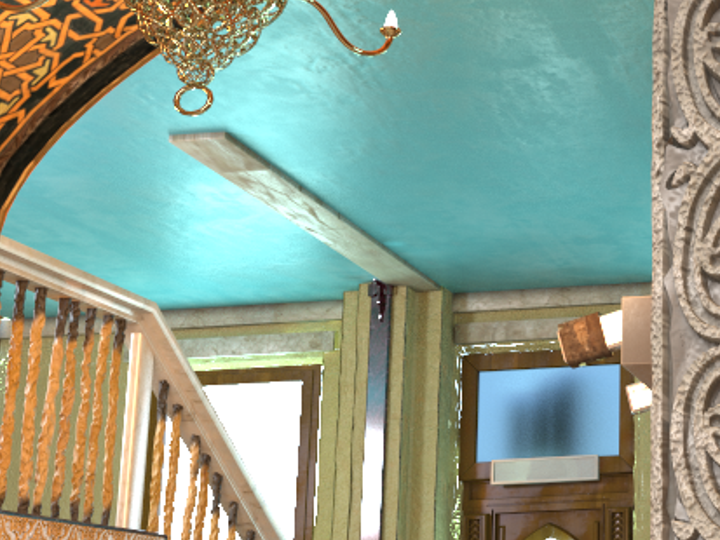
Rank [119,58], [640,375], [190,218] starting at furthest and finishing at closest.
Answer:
[190,218]
[119,58]
[640,375]

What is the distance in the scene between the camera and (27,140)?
678cm

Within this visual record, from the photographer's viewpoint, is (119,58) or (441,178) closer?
(119,58)

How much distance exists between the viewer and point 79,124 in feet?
31.5

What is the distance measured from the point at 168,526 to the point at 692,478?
23.7ft

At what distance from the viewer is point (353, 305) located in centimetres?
1323

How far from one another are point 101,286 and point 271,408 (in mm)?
6288

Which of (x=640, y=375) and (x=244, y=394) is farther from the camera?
(x=244, y=394)

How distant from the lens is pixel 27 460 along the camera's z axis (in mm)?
7160

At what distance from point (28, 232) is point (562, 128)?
4429 millimetres

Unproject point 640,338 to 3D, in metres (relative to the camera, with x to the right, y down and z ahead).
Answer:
(1.00, 0.25, 5.46)

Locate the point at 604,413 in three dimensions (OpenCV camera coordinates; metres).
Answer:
(2.02, 1.22, 12.70)

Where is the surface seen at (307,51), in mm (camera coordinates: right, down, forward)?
(-259, -1135, 8270)

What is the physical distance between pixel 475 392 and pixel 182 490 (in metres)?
2.64

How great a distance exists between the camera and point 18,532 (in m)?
6.86

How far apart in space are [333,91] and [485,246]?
323cm

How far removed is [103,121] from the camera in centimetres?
951

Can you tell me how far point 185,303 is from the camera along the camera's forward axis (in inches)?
547

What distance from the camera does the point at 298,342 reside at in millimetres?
13625

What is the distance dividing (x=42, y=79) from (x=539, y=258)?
603 centimetres

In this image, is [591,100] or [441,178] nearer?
[591,100]

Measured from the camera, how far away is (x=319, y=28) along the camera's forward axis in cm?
797

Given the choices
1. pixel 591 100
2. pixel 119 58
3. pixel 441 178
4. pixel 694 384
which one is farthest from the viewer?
pixel 441 178
